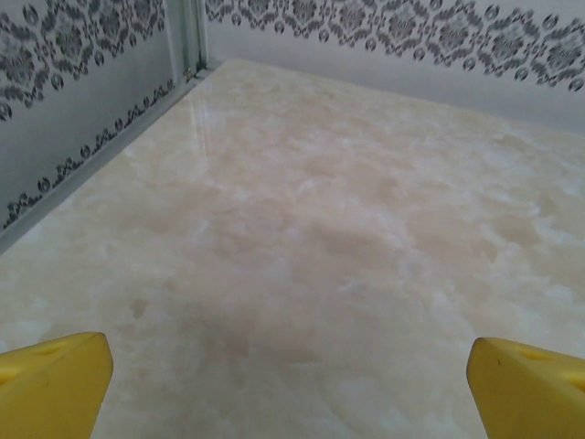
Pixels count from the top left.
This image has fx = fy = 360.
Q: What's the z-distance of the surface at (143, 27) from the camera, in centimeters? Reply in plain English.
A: The surface at (143, 27) is at a depth of 41.9 centimeters.
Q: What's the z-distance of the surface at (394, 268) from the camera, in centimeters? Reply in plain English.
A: The surface at (394, 268) is at a depth of 25.9 centimeters.
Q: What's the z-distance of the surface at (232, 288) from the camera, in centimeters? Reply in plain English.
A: The surface at (232, 288) is at a depth of 23.7 centimeters.
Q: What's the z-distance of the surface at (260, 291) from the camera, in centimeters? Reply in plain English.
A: The surface at (260, 291) is at a depth of 23.8 centimeters.
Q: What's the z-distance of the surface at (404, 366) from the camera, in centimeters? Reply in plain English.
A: The surface at (404, 366) is at a depth of 20.9 centimeters.
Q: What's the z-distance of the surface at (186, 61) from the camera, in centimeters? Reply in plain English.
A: The surface at (186, 61) is at a depth of 49.6 centimeters.
